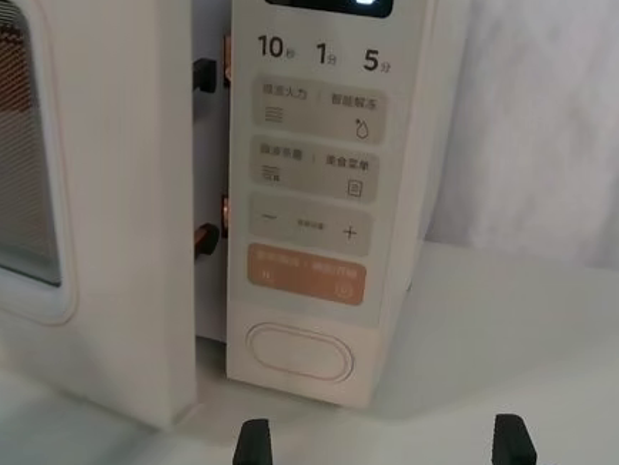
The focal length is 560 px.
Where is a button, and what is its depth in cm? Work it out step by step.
Pixel: (297, 351)
Edge pixels: (247, 340), (353, 364)
Apparent size = √((353 - 247)² + (364 - 340)²) = 109 px
Physical size ≈ 5.7 cm
Depth = focal length × physical size / apparent size = 560 × 5.7 / 109 = 29.3 cm
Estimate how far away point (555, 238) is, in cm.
60.6
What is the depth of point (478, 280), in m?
0.49
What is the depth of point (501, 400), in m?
0.34
